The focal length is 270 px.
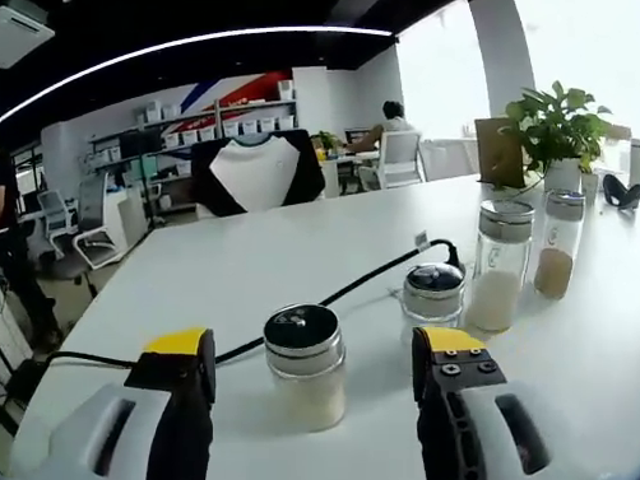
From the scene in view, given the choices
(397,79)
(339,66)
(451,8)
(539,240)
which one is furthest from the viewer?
(339,66)

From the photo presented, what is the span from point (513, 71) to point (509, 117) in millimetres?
1978

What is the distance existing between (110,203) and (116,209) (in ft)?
0.509

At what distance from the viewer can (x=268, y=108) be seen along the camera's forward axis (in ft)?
14.140

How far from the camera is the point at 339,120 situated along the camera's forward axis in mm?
4681

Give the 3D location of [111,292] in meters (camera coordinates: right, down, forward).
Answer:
(-0.356, 0.101, 0.353)

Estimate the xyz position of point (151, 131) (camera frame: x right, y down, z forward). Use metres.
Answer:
(-2.124, -1.300, 2.663)

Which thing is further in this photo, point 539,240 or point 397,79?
point 397,79

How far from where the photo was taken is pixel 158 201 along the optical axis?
394.9 cm

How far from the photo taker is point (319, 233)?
0.562m

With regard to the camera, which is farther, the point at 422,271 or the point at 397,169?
the point at 397,169

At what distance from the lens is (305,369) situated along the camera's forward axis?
0.442 ft

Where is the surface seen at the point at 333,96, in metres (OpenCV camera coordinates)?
(0.264, -2.718, 4.559)

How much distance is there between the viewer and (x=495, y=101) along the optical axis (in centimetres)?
202.5

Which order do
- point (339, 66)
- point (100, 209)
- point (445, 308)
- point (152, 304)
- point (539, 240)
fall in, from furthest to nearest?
point (339, 66)
point (100, 209)
point (539, 240)
point (152, 304)
point (445, 308)

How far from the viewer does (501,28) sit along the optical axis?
59.67 inches

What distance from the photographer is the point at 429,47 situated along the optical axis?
268.0cm

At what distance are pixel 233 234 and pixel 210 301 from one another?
294 millimetres

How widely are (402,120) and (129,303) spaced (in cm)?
243.5

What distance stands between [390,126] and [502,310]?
2283 mm

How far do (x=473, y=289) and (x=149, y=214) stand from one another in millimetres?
3875

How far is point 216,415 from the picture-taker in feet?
0.546

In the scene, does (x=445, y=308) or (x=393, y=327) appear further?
(x=393, y=327)
